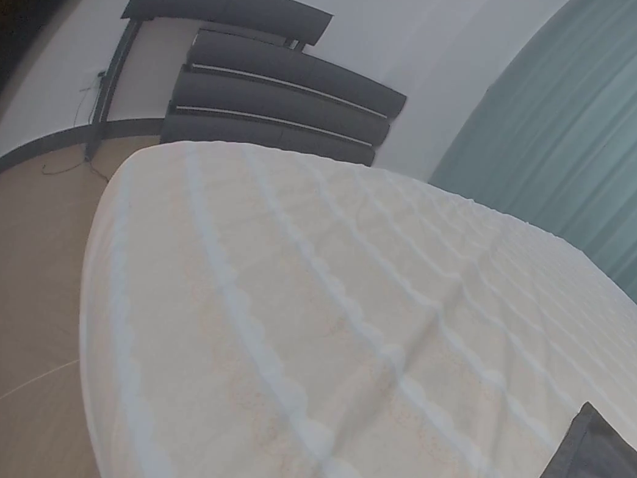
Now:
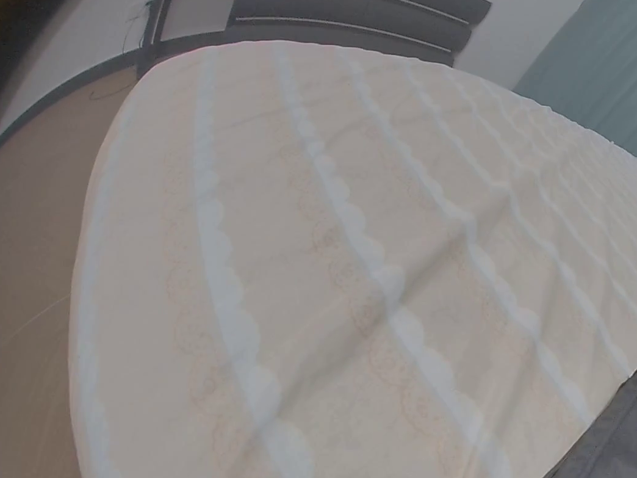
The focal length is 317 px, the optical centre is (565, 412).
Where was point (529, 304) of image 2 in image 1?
[493, 366]
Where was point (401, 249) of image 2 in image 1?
[394, 331]
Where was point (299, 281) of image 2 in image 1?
[326, 357]
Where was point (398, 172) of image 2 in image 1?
[375, 270]
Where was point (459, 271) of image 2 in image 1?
[439, 346]
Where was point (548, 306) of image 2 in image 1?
[507, 366]
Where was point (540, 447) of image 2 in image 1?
[525, 467]
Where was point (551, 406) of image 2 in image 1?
[526, 438]
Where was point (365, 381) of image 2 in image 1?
[392, 428]
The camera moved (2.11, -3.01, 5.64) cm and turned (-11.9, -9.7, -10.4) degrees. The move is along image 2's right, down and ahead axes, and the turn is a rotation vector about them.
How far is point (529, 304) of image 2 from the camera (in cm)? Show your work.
Same point in image 1: (493, 366)
Lens distortion: small
Corrected for the turn = (493, 366) rotated by (11.9, 9.7, 10.4) degrees = (561, 290)
Disparity in x = 561 − 529 = 32 px
Pixels from centre = 561 − 565 = -4 px
Depth = (focal length × move right − pixels from centre × move ahead) ÷ disparity = (317 × 2.11 − (-4) × 5.64) ÷ 32 = (668.87 − (-22.56)) ÷ 32 = 691.43 ÷ 32 = 21.6 cm
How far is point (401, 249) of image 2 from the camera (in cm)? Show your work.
Same point in image 1: (394, 331)
Lens distortion: too large to triangulate
Depth by eye ≈ 16.1 cm
